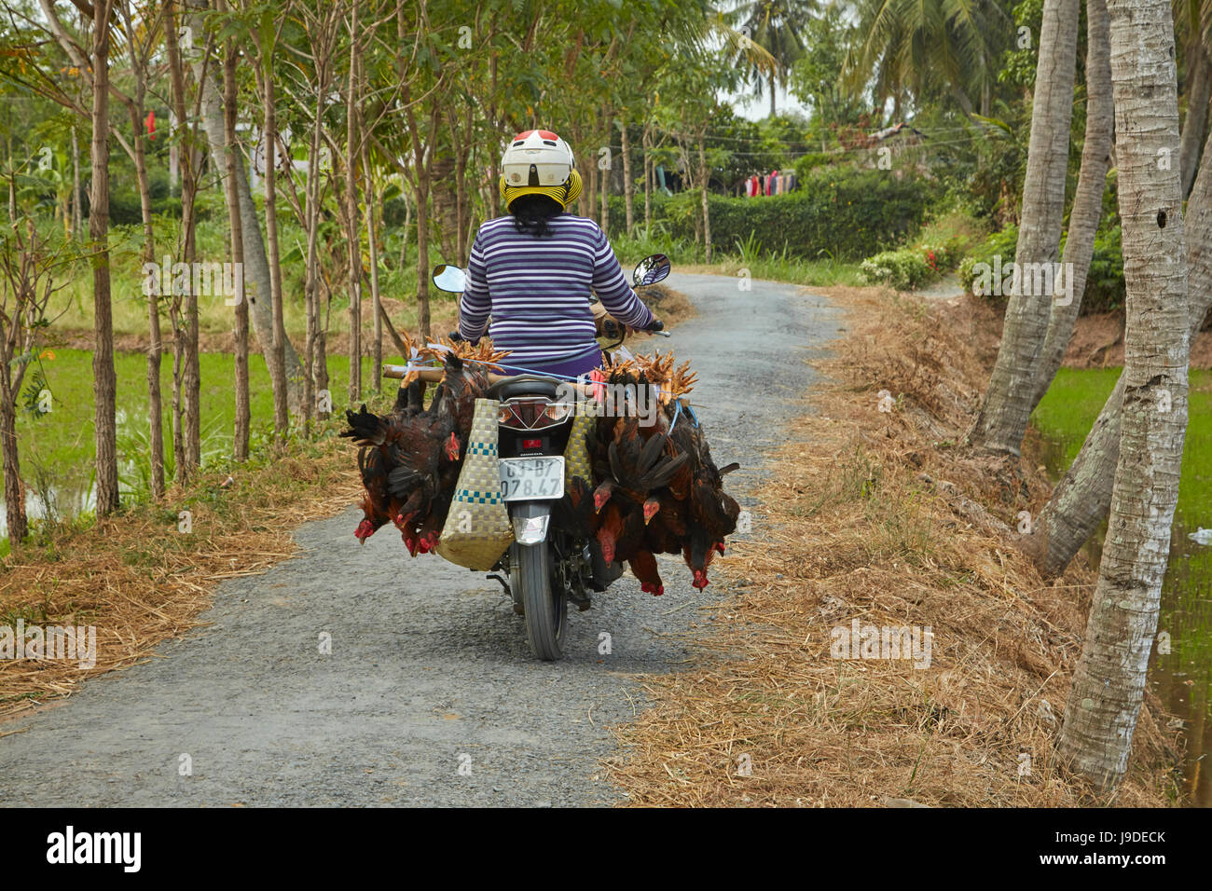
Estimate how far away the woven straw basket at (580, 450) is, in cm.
482.4
